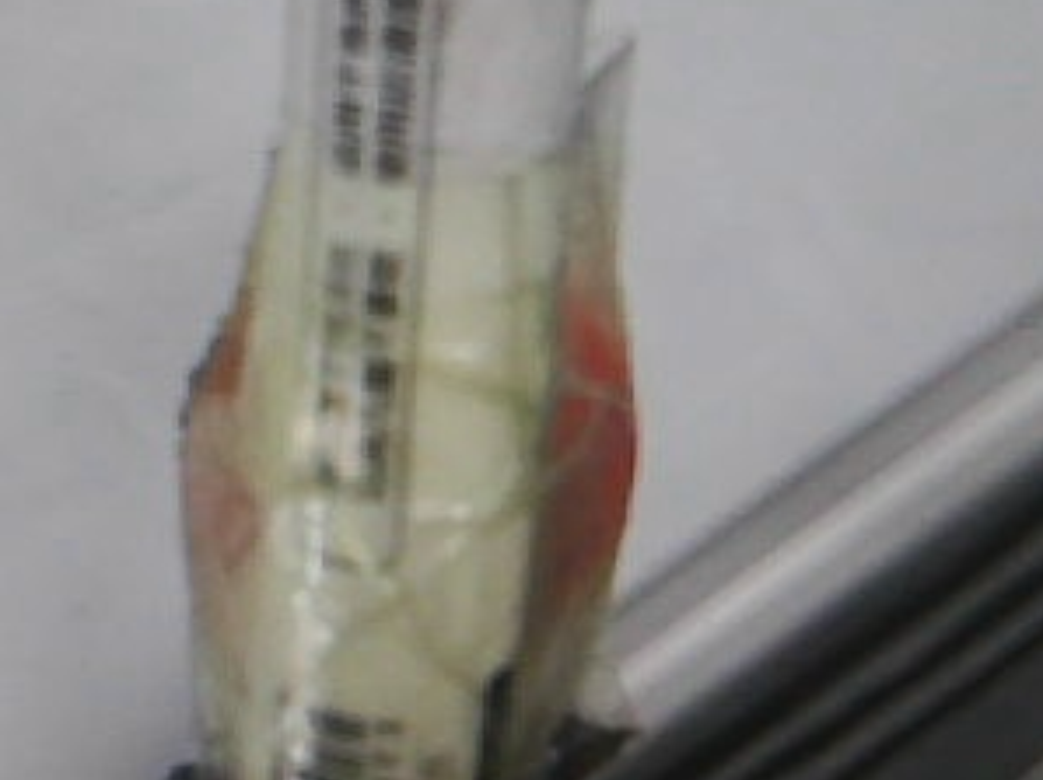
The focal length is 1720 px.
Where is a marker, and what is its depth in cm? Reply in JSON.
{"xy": [414, 313], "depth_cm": 8.4}
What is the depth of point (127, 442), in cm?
18.7
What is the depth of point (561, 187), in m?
0.08
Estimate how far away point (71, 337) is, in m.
0.18
